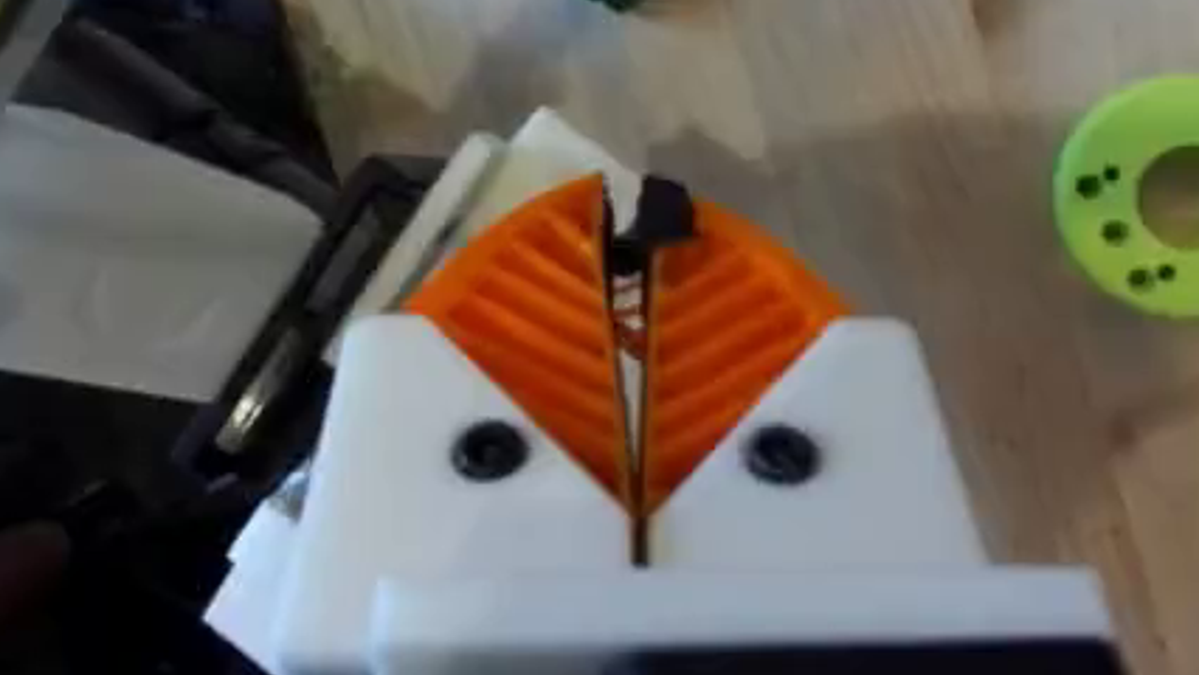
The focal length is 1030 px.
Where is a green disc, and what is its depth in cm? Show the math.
Location: (1175, 113)
Edge pixels: (1191, 77), (1191, 316)
Size in pixels = 316 − 77 = 239 px
Real size ≈ 8.7 cm
Depth = focal length × real size / size in pixels = 1030 × 8.7 / 239 = 37.5 cm
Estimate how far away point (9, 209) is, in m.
0.207
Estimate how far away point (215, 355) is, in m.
0.252
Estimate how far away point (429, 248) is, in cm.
26.6
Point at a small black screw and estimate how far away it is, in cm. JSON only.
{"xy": [493, 442], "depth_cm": 13.4}
